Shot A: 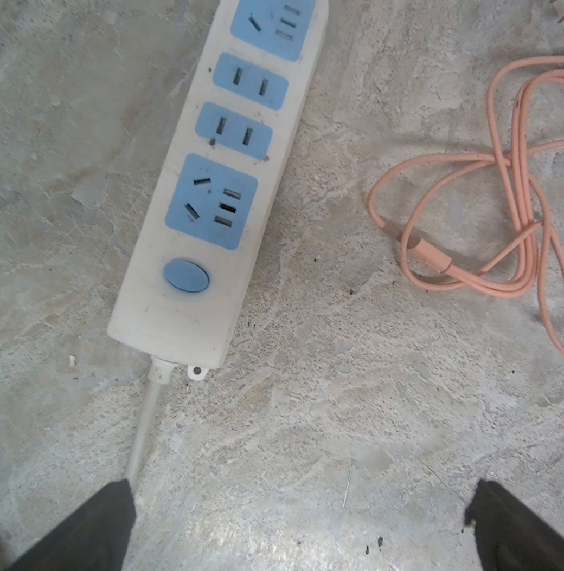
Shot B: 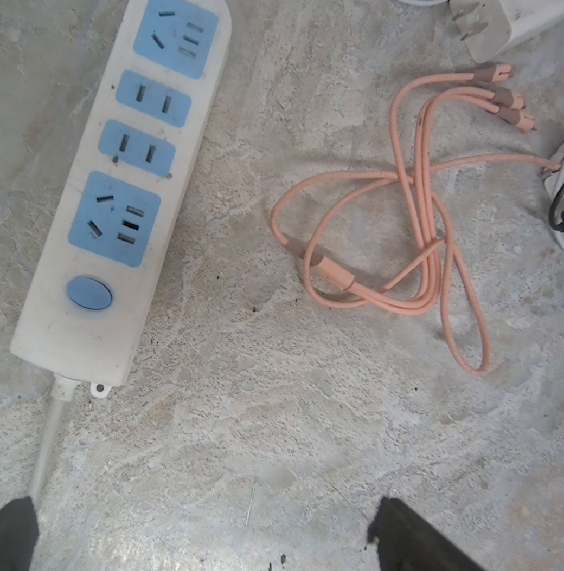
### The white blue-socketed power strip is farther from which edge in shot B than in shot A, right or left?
right

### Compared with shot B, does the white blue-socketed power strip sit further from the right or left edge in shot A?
left

